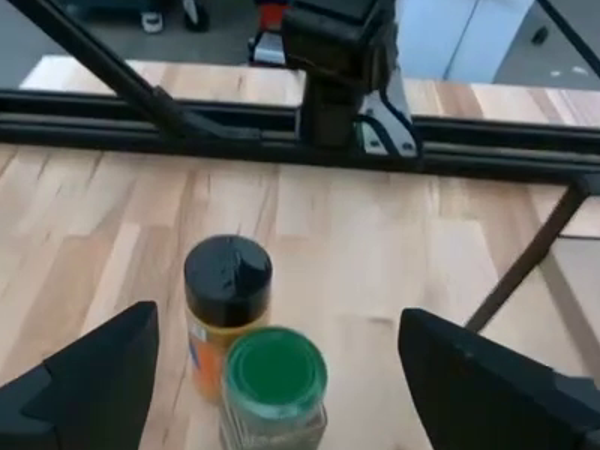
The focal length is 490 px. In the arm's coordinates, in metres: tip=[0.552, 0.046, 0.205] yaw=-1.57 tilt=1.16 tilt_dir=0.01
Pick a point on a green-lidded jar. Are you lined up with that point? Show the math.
Green-lidded jar: at (273, 405)
Where the gripper would land if lowered straight down: below the image
Error right in the image ≈ 0.004 m
Error up in the image ≈ 0.031 m
Image right, in the arm's axes = (cos(yaw), sin(yaw)) = (cos(-1.57), sin(-1.57)) = (0.001, -1.000)
Image up, in the arm's axes = (-sin(yaw), cos(yaw)) = (1.000, 0.001)
Move = error right * image right + error up * image up = 0.004 * (0.001, -1.000) + 0.031 * (1.000, 0.001) = (0.031, -0.004) m
Goal = tip + move = (0.552, 0.046) + (0.031, -0.004) = (0.583, 0.042) m
Length of the move = sqrt(0.031^2 + (-0.004)^2) = 0.031 m
Lined up (within 0.02 m)? 0.031 >= 0.02, so no
